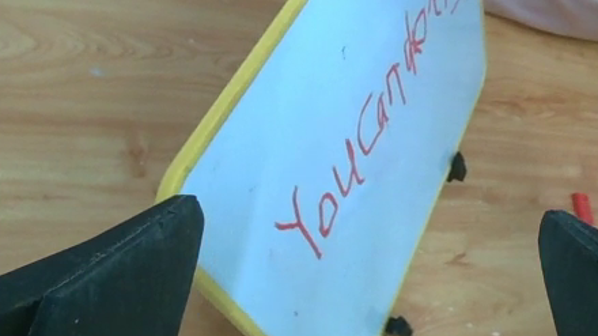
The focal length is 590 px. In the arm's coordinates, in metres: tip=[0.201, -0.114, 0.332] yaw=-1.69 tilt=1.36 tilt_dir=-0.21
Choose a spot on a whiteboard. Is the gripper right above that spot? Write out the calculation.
Whiteboard: pixel (314, 159)
Going straight down, the gripper lands at: (252, 314)
Offset right in the image ~ 0.020 m
Offset up in the image ~ 0.076 m
Image right, in the arm's axes = (cos(yaw), sin(yaw)) = (cos(-1.69), sin(-1.69)) = (-0.119, -0.993)
Image up, in the arm's axes = (-sin(yaw), cos(yaw)) = (0.993, -0.119)
Move = offset right * image right + offset up * image up = 0.020 * (-0.119, -0.993) + 0.076 * (0.993, -0.119) = (0.073, -0.029) m
Goal = tip + move = (0.201, -0.114) + (0.073, -0.029) = (0.274, -0.143) m
Length of the move = sqrt(0.073**2 + (-0.029)**2) = 0.079 m
Lined up (within 0.02 m)? 0.079 >= 0.02, so no
